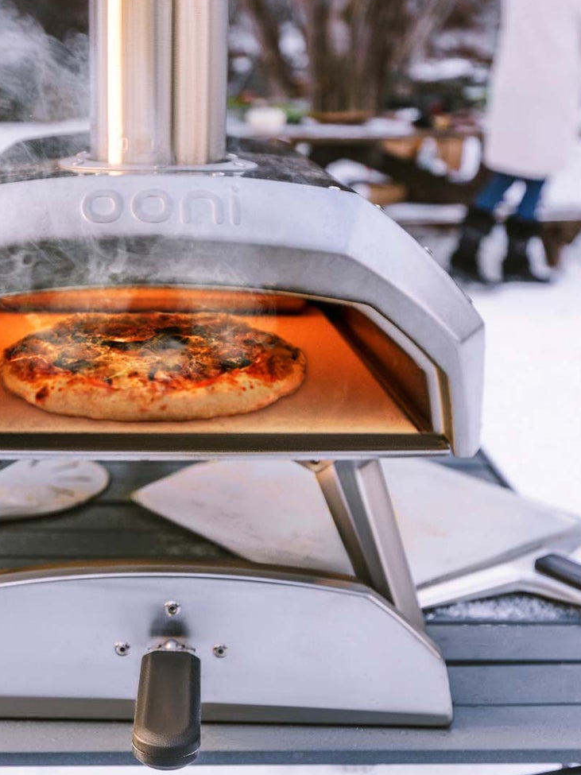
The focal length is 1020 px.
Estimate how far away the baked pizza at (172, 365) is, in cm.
112.3
